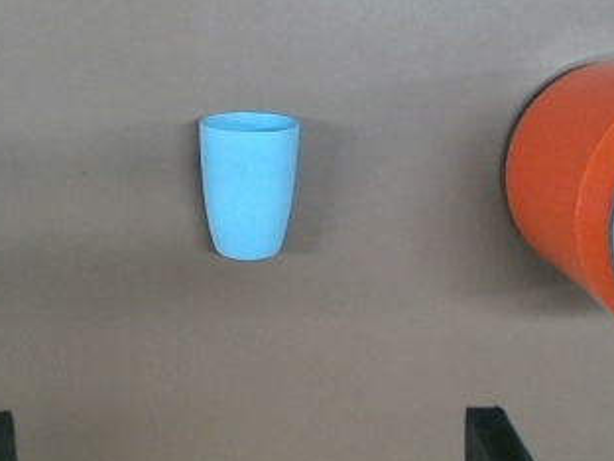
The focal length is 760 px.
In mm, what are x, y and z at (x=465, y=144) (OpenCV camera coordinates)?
(131, -71, 629)

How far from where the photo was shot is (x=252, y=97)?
0.619 m

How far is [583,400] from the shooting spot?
2.258ft

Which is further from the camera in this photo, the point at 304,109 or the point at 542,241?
the point at 304,109

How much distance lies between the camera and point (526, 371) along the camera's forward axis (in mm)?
681

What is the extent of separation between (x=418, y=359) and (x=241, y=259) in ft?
0.612

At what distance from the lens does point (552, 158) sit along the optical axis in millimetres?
528

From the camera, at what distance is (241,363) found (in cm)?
67.9

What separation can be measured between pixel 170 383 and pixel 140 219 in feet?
0.487

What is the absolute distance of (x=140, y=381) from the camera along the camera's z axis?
0.683 m

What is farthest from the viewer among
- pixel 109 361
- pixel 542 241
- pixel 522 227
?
pixel 109 361

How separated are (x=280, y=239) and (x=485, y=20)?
0.241 meters

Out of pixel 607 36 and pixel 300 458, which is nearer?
pixel 607 36

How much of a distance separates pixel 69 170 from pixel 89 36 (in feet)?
0.372

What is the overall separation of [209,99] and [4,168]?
0.602 ft

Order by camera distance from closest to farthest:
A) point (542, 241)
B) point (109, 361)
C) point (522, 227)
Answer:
1. point (542, 241)
2. point (522, 227)
3. point (109, 361)

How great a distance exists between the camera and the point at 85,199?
2.102ft

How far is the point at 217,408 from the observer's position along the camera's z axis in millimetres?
690

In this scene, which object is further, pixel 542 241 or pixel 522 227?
pixel 522 227

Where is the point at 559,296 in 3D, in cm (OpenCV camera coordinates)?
(21.5, 5.5, 66.3)

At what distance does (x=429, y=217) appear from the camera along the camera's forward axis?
2.117ft

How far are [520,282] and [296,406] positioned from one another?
8.75 inches

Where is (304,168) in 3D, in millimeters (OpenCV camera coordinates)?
(-3, -52, 635)
